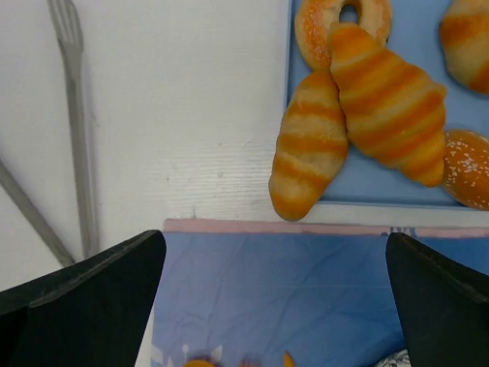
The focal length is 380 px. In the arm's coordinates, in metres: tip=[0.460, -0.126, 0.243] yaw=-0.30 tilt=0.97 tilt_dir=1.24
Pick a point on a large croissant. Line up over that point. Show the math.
Large croissant: pixel (390, 103)
Spot straight below the gripper: (274, 231)
Offset right in the image ~ 0.087 m
Offset up in the image ~ 0.098 m
Image right, in the arm's axes = (cos(yaw), sin(yaw)) = (cos(-0.30), sin(-0.30)) = (0.955, -0.296)
Image up, in the arm's axes = (-sin(yaw), cos(yaw)) = (0.296, 0.955)
Move = offset right * image right + offset up * image up = 0.087 * (0.955, -0.296) + 0.098 * (0.296, 0.955) = (0.112, 0.068) m
Target = tip + move = (0.460, -0.126) + (0.112, 0.068) = (0.572, -0.058) m
Distance to move = sqrt(0.112**2 + 0.068**2) = 0.131 m
Lined up already (within 0.02 m)? 0.131 >= 0.02, so no
